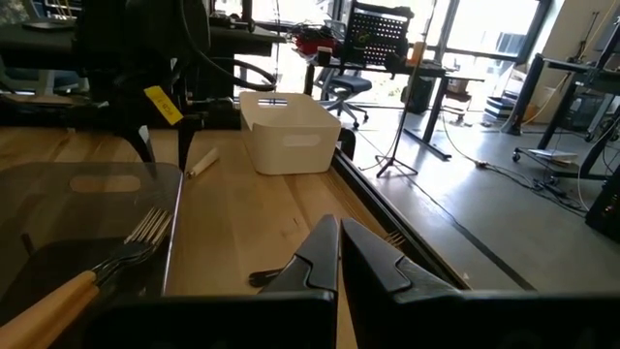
Camera distance of the surface at x=498, y=29?
a. 12.5 m
b. 8.7 m
c. 6.1 m
d. 4.3 m
=> d
ok so the surface at x=165, y=81 and the surface at x=301, y=51, which one is further away from the camera in this shot
a. the surface at x=301, y=51
b. the surface at x=165, y=81
=> a
Could you estimate how far the surface at x=547, y=50 is from the camera?
a. 8.5 m
b. 4.3 m
c. 16.8 m
d. 2.2 m
=> b
What depth would a depth sensor at the camera report for the surface at x=130, y=208?
a. 0.3 m
b. 0.2 m
=> a
Next: the surface at x=317, y=23 or the surface at x=515, y=93, which is closer to the camera?
a. the surface at x=515, y=93
b. the surface at x=317, y=23
=> b
